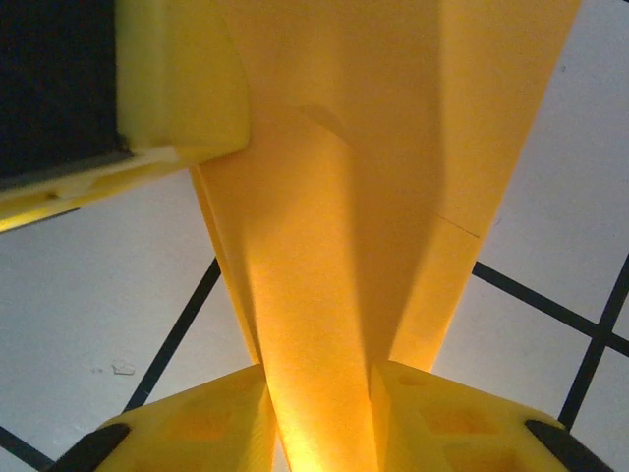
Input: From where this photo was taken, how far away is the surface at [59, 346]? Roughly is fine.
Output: Somewhere near 105 millimeters.
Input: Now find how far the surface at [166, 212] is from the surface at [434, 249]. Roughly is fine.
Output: They're about 75 millimeters apart.
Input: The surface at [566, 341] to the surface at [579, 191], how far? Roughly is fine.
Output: They're about 42 millimeters apart.
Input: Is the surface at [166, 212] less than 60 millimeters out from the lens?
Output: No
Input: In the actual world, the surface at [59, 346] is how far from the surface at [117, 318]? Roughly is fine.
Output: 17 millimeters
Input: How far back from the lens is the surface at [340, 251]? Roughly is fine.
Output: That's 103 millimeters.
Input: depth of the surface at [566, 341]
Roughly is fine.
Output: I'd estimate 103 millimeters.
